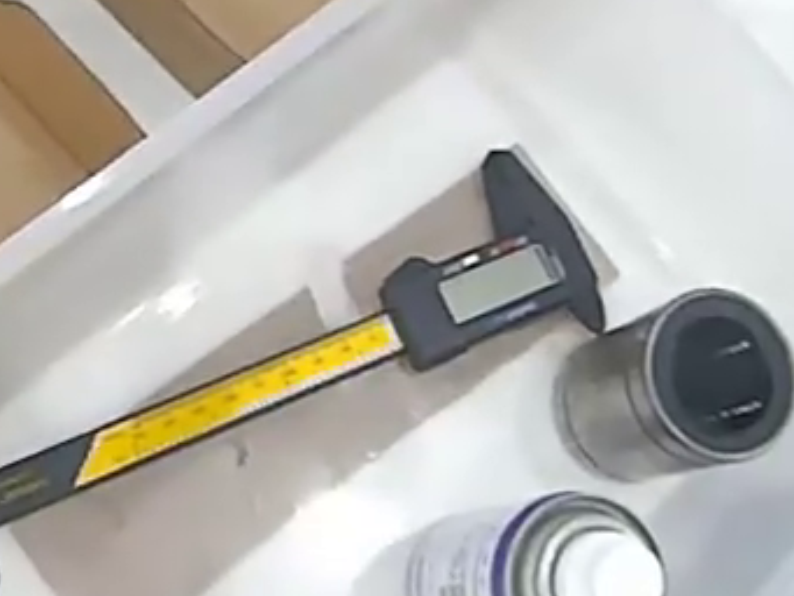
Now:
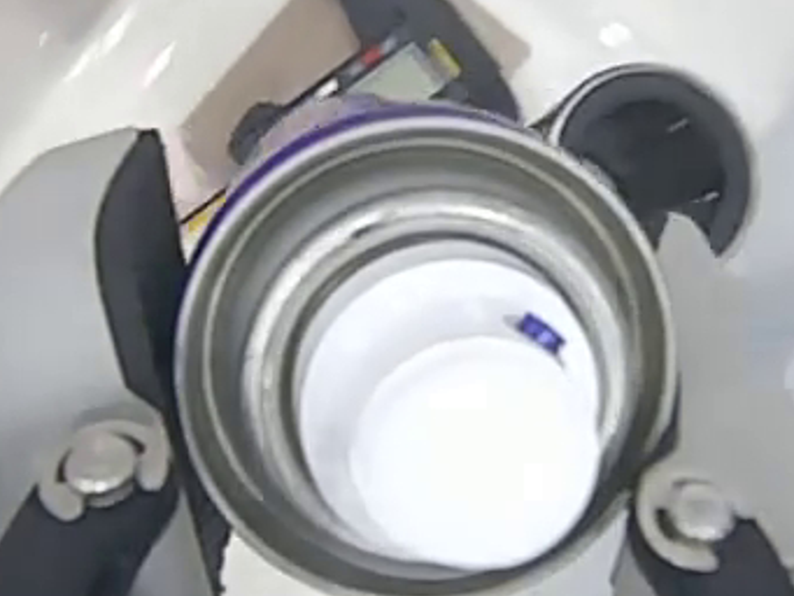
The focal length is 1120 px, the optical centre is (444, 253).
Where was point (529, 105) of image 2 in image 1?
[616, 312]
